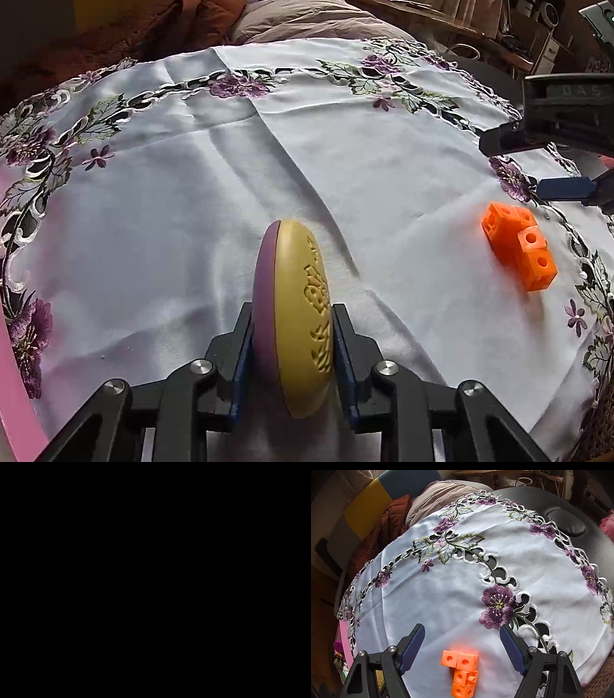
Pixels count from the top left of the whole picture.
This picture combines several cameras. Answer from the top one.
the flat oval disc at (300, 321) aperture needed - 2.8 cm
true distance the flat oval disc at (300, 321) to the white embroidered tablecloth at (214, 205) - 10.2 cm
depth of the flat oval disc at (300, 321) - 8.9 cm
